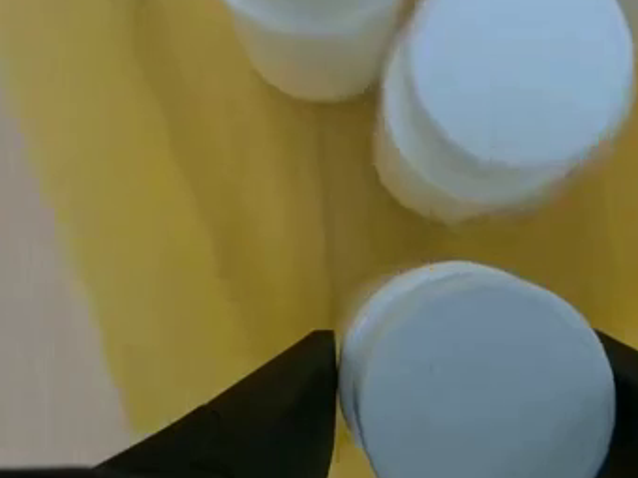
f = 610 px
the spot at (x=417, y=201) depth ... 14.3 centimetres
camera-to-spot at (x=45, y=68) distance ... 17.0 centimetres
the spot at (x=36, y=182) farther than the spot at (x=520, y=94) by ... 7.8 centimetres
